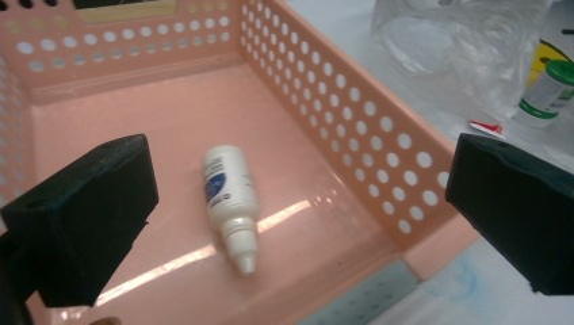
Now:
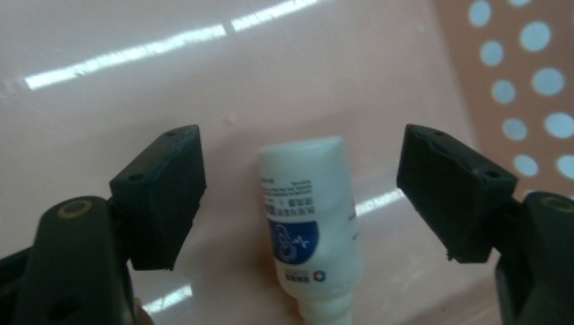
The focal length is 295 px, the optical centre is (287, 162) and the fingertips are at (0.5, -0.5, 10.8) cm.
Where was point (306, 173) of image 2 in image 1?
[219, 154]
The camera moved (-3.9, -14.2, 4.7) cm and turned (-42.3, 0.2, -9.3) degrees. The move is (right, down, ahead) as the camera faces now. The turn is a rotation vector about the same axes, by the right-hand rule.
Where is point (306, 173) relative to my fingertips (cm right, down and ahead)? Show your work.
Same point in image 1: (219, 154)
Lens distortion: small
Without the rotation = (219, 154) rotated by (42.3, -0.2, 9.3) degrees = (216, -139)
Parallax in y = -139 - 173 = -312 px
Pixels from centre = -139 - 162 = -301 px
Depth = (focal length * move down - pixels from centre * move ahead) / parallax = (295 * (-14.2) - (-301) * 4.7) / (-312) = (-4189 - (-1414.7)) / (-312) = -2774.3 / (-312) = 8.9 cm
Right of the camera = (x - centre x) * depth / focal length = (306 - 287) * 8.9 / 295 = 0.6 cm
Down from the camera = (y - centre y) * depth / focal length = (173 - 162) * 8.9 / 295 = 0.3 cm
From the fingertips = (right, down, depth) - fingertips = (0.6, 0.3, 8.9) - (0.5, -0.5, 10.8) = (0.1, 0.8, -1.9) cm
Is that point where the fingertips would close? yes
